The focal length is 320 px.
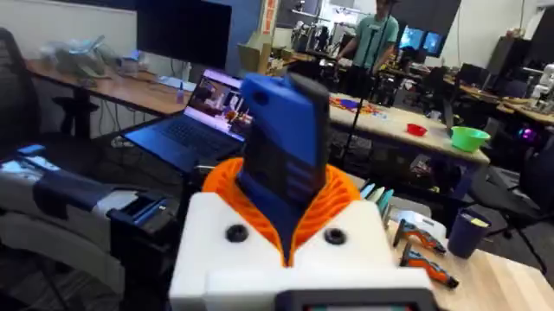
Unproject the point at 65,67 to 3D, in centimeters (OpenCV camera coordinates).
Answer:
(-114.8, -44.4, 168.4)

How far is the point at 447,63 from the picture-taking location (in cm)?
548.8

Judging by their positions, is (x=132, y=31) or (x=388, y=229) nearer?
(x=388, y=229)

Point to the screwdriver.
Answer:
(281, 164)

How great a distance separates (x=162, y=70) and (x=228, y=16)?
83.0cm

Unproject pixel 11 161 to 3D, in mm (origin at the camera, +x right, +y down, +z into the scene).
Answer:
(-335, 14, 393)

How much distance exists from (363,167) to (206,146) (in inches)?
77.02

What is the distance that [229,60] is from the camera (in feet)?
7.589

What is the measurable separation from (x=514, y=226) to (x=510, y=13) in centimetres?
434.8

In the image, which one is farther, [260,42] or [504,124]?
[504,124]

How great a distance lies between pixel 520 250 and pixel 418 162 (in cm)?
98.9

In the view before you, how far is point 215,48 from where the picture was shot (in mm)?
1779

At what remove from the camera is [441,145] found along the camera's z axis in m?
2.084

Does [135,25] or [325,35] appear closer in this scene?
[135,25]

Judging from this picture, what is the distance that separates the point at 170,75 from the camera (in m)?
2.388

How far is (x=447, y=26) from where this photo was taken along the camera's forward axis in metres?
5.206

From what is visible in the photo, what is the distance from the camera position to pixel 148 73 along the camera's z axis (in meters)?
2.047

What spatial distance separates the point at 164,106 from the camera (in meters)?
1.570
